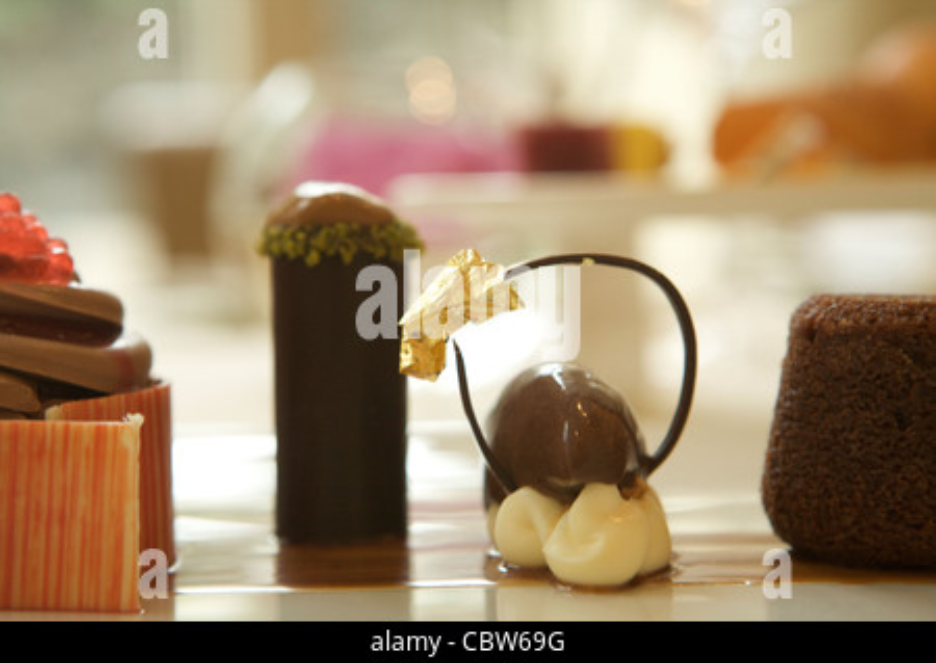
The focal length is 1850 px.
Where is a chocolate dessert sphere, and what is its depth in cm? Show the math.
Pixel: (562, 433)
Edge pixels: (489, 427), (643, 441)
Span in the image = sqrt((643 - 489)^2 + (441 - 427)^2) = 155 px
Physical span ≈ 2.7 cm
Distance = focal length * physical span / span in the image = 1850 * 2.7 / 155 = 32.2 cm
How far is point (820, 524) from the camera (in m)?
0.320
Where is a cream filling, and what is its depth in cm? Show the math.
Pixel: (583, 535)
Edge pixels: (491, 528), (670, 543)
Span in the image = sqrt((670 - 491)^2 + (543 - 528)^2) = 180 px
Physical span ≈ 3.0 cm
Distance = focal length * physical span / span in the image = 1850 * 3.0 / 180 = 30.8 cm
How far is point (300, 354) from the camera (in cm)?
34.2
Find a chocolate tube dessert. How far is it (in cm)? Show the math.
Pixel: (335, 366)
Edge pixels: (335, 188), (340, 541)
Span in the image = sqrt((340 - 335)^2 + (541 - 188)^2) = 353 px
Physical span ≈ 6.5 cm
Distance = focal length * physical span / span in the image = 1850 * 6.5 / 353 = 34.1 cm
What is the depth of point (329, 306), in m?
0.340
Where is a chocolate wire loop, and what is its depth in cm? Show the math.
Pixel: (687, 368)
Edge pixels: (473, 427), (689, 312)
Span in the image = sqrt((689 - 473)^2 + (427 - 312)^2) = 245 px
Physical span ≈ 4.3 cm
Distance = focal length * physical span / span in the image = 1850 * 4.3 / 245 = 32.5 cm
